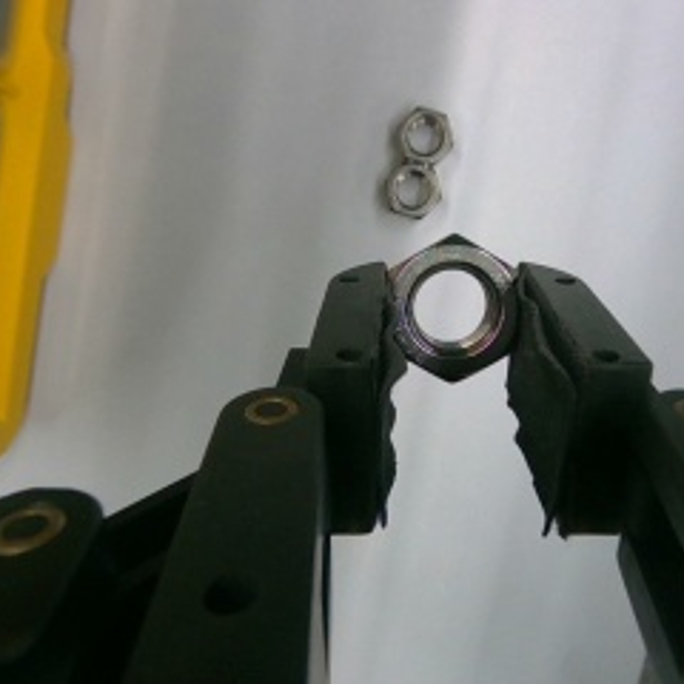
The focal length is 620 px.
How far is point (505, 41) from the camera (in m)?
0.246
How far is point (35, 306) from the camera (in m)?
0.241
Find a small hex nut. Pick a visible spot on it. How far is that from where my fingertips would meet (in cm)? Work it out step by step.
Where the fingertips would meet: at (466, 377), depth: about 11.2 cm
Small hex nut: at (426, 118), depth: about 24.3 cm
Forward = object depth - fingertip depth = 24.3 - 11.2 = 13.1 cm
Right of the fingertips: about -0.3 cm
Down from the fingertips: about -9.4 cm
Straight-line distance = sqrt(forward^2 + right^2 + down^2) = sqrt(13.1^2 + (-0.3)^2 + (-9.4)^2) = 16.1 cm
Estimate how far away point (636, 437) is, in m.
0.081
